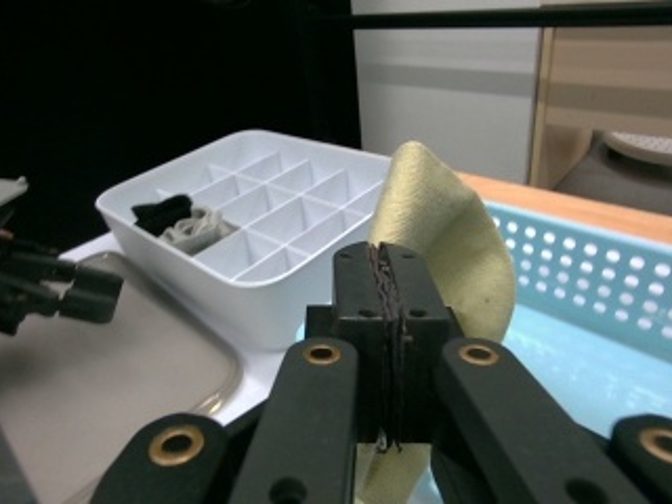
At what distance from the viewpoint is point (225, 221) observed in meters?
0.47

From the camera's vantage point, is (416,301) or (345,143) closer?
(416,301)

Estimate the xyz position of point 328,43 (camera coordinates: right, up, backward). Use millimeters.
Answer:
(-26, 732, -1595)

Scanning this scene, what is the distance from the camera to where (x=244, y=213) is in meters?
0.53

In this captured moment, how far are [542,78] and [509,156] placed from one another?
278mm

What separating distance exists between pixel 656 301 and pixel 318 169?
0.38m

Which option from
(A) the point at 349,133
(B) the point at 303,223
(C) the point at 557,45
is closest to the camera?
(B) the point at 303,223

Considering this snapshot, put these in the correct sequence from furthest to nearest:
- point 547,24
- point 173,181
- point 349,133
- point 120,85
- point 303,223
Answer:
point 349,133 > point 120,85 > point 547,24 > point 173,181 > point 303,223

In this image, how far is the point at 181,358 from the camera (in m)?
0.39

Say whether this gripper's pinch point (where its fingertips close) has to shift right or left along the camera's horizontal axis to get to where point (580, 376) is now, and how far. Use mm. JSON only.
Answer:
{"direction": "right", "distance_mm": 164}

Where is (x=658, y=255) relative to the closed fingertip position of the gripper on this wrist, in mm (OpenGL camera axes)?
(204, 4, -187)

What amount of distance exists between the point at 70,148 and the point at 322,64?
0.89 meters

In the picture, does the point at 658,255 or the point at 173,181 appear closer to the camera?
the point at 658,255

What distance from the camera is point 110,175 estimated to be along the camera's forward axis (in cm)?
121.4

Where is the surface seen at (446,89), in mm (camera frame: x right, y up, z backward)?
(390, 576, -1612)

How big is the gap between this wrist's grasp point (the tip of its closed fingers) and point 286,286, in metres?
0.24

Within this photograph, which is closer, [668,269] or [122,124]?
[668,269]

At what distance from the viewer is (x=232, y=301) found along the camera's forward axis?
1.184 feet

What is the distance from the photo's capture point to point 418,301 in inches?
3.31

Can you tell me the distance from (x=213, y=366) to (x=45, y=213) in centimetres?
98.3

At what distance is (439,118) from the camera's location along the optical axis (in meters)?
1.69

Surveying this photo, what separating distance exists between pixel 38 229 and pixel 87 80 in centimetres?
38.6

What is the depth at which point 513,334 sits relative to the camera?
0.36 m

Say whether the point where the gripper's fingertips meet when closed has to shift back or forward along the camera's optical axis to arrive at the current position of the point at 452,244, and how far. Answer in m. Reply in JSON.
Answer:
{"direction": "forward", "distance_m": 0.040}

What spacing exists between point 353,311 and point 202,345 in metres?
0.35

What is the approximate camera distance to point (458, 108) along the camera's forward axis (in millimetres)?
1620

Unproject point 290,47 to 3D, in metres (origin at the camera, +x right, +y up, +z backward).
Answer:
(-0.154, 0.697, -1.548)
